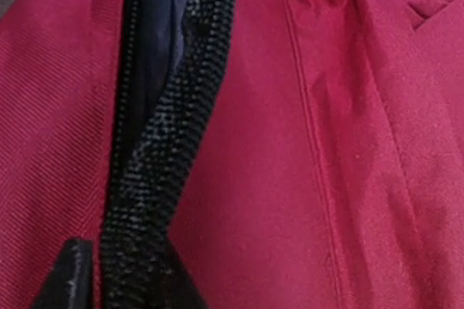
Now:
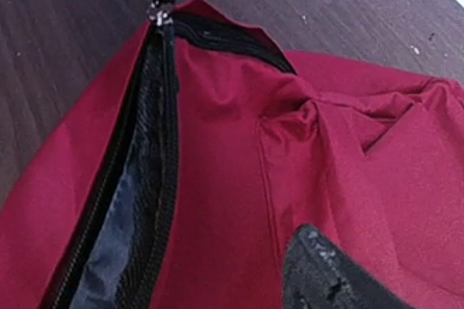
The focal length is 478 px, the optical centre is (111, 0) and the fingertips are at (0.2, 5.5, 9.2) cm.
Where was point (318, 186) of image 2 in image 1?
[354, 51]
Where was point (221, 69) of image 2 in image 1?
out of view
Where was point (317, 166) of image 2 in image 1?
[351, 32]
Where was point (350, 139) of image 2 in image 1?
[390, 4]
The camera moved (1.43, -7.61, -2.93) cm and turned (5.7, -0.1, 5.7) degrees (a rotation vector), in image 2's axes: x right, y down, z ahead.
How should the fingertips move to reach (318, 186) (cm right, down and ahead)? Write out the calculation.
In image 1: (354, 51)
Lens distortion: too large to triangulate
Depth by eye ≈ 25.7 cm
Right of the camera ≈ 12.6 cm
Down from the camera ≈ 11.3 cm
Offset = (right, down, depth) - fingertips = (12.6, 11.3, 25.7) - (0.2, 5.5, 9.2) = (12.4, 5.8, 16.5) cm
Is that point where the fingertips would close? no
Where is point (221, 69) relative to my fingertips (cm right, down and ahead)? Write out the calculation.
In image 1: out of view, so can't triangulate
Depth by eye ≈ 30.6 cm
Right of the camera ≈ 7.2 cm
Down from the camera ≈ 4.5 cm
Offset = (right, down, depth) - fingertips = (7.2, 4.5, 30.6) - (0.2, 5.5, 9.2) = (7.0, -1.0, 21.4) cm
Is that point where the fingertips would close? no
